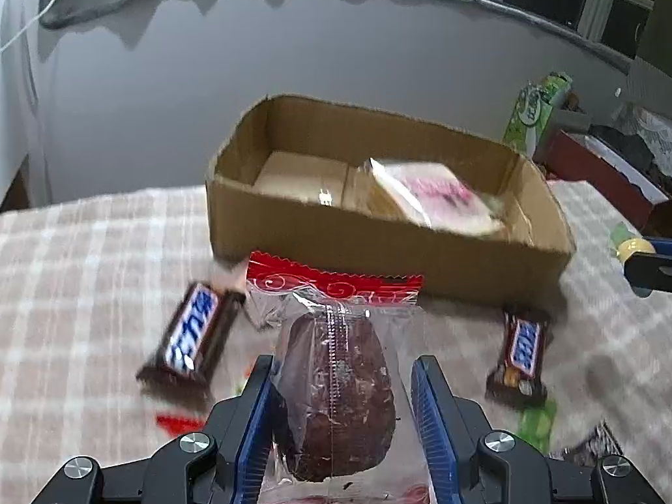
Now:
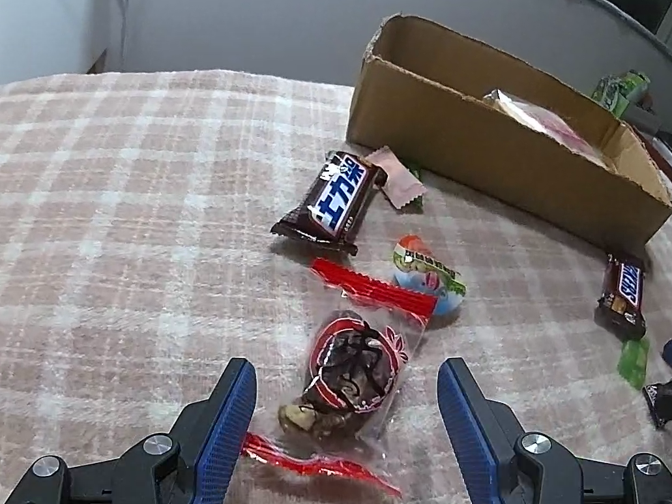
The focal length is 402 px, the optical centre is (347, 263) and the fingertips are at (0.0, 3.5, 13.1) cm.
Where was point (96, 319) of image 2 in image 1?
[15, 471]
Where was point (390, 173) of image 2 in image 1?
[248, 292]
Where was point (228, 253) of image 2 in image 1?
[106, 401]
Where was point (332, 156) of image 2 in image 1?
[185, 290]
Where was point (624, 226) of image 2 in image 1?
[519, 280]
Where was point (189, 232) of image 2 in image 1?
[76, 383]
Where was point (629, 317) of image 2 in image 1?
[524, 388]
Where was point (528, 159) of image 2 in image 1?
[397, 244]
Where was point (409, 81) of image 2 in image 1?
[251, 198]
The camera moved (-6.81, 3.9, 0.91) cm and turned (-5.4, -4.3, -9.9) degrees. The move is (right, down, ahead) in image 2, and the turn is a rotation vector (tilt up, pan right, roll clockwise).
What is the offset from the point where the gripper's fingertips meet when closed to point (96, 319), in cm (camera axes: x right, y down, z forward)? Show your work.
Same point in image 1: (15, 471)
Lens distortion: too large to triangulate
Estimated depth ≈ 14.2 cm
Right of the camera ≈ -10.4 cm
Down from the camera ≈ 2.3 cm
Offset = (right, down, depth) - fingertips = (-10.4, 2.3, 14.2) - (0.0, 3.5, 13.1) = (-10.4, -1.2, 1.1) cm
Between the fingers? no
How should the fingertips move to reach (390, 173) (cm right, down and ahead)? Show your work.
Same point in image 1: (248, 292)
Lens distortion: small
Without the rotation = (248, 292) rotated by (5.4, 4.3, 9.9) degrees = (279, 239)
Disparity in x = 279 - 390 = -111 px
Pixels from centre = 279 - 347 = -68 px
Depth = (focal length * move right - pixels from centre * move ahead) / disparity = (402 * (-6.81) - (-68) * 0.91) / (-111) = (-2737.62 - (-61.88)) / (-111) = -2675.74 / (-111) = 24.1 cm
Right of the camera = (x - centre x) * depth / focal length = (390 - 347) * 24.1 / 402 = 2.6 cm
Down from the camera = (y - centre y) * depth / focal length = (173 - 263) * 24.1 / 402 = -5.4 cm
Offset = (right, down, depth) - fingertips = (2.6, -5.4, 24.1) - (0.0, 3.5, 13.1) = (2.6, -8.9, 11.0) cm
Between the fingers? no
